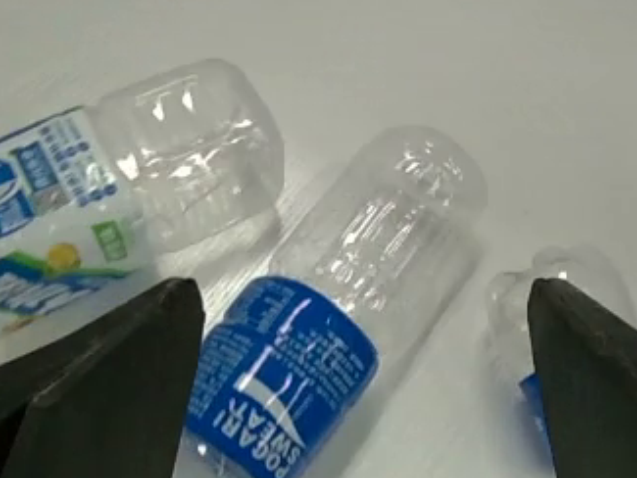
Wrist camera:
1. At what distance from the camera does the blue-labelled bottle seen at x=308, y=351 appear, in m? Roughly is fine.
0.28 metres
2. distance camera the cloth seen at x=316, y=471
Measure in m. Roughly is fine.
Not in the image
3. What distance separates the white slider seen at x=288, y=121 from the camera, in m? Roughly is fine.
Not found
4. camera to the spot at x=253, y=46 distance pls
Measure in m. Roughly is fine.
0.41 metres
